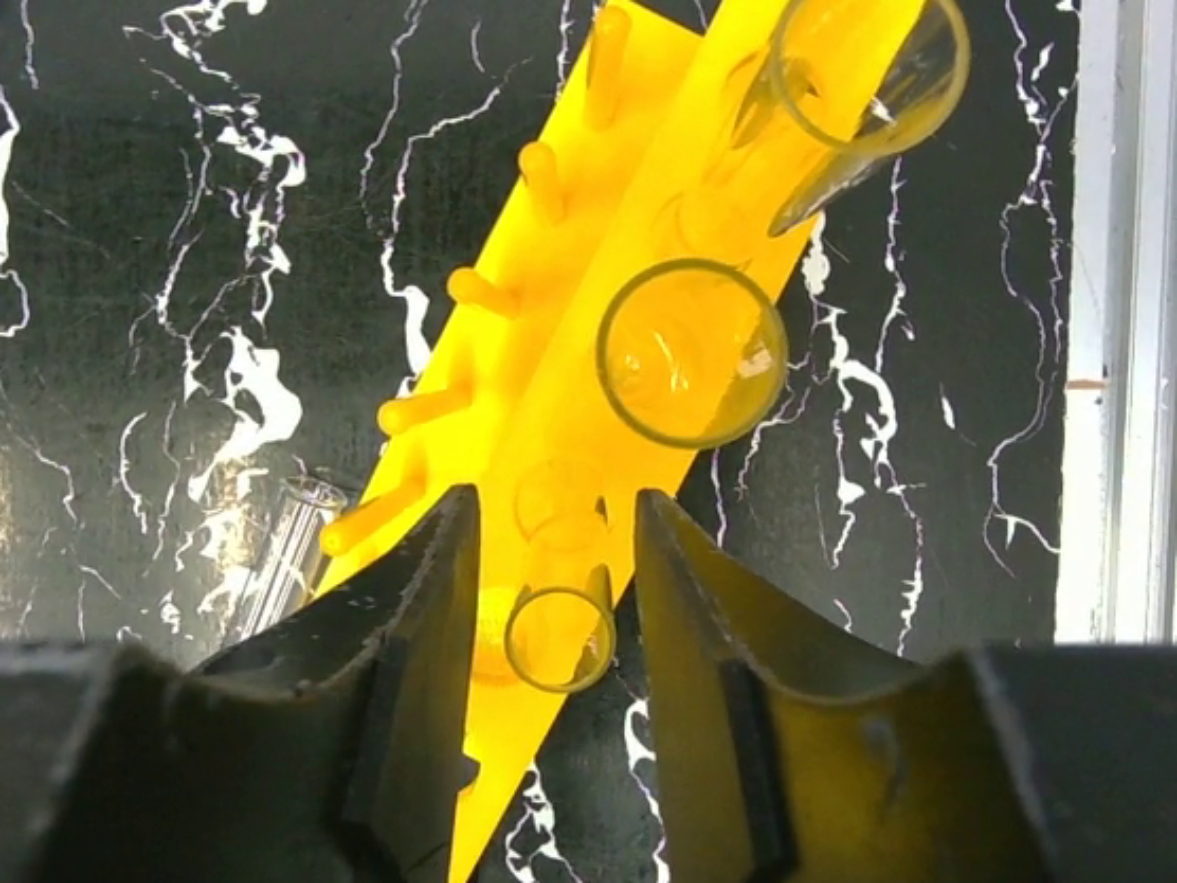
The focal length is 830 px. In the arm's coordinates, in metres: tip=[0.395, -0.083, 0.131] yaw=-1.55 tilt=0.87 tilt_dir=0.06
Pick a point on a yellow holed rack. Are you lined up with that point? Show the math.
Yellow holed rack: at (644, 102)
Where the gripper would land, going straight down: (561, 491)
Gap right in the picture ≈ 0.022 m
Gap up in the picture ≈ 0.107 m
Picture right, in the arm's axes = (cos(yaw), sin(yaw)) = (cos(-1.55), sin(-1.55)) = (0.021, -1.000)
Picture up, in the arm's axes = (-sin(yaw), cos(yaw)) = (1.000, 0.021)
Move = gap right · picture right + gap up · picture up = 0.022 · (0.021, -1.000) + 0.107 · (1.000, 0.021) = (0.107, -0.020) m
Goal = tip + move = (0.395, -0.083) + (0.107, -0.020) = (0.502, -0.103) m
Length of the move = √(0.107² + (-0.020)²) = 0.109 m
Lined up (within 0.02 m)? 0.109 ≥ 0.02, so no
